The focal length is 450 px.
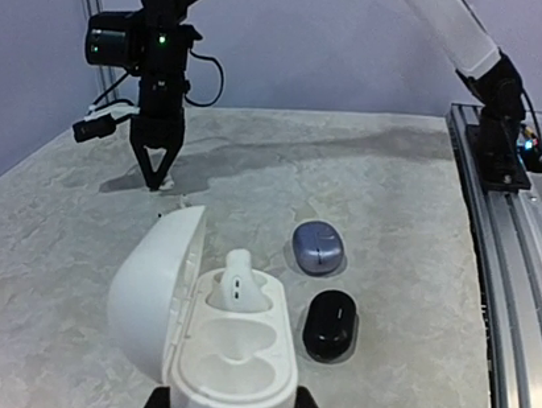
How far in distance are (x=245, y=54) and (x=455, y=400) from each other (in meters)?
0.72

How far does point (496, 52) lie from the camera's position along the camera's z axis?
492 millimetres

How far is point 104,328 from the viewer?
0.38 meters

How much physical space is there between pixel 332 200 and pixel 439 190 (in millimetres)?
138

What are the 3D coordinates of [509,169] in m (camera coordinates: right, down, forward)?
(0.321, -0.041, 0.545)

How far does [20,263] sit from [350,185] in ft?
1.35

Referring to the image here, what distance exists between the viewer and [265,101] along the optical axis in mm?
882

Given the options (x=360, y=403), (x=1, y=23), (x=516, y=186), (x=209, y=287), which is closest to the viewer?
(x=209, y=287)

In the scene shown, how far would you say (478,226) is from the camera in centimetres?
48.9

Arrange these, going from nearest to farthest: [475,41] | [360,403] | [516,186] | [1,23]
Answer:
[360,403] < [475,41] < [516,186] < [1,23]

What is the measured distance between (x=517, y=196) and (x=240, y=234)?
348mm

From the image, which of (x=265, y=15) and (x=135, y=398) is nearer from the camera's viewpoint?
(x=135, y=398)

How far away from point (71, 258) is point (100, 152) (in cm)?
28.8

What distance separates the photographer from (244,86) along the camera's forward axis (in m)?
0.88

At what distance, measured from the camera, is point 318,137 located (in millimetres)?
699

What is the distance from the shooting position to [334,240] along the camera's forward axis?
432 mm

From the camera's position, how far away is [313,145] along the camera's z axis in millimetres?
670

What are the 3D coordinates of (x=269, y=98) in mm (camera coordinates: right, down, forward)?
(-1, -210, 878)

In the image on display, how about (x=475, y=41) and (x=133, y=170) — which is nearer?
(x=475, y=41)

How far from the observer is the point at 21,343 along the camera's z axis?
0.35 m

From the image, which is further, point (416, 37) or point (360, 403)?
point (416, 37)

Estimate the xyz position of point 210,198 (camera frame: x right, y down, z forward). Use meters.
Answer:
(-0.076, -0.007, 0.559)

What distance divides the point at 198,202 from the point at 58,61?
1.611 feet
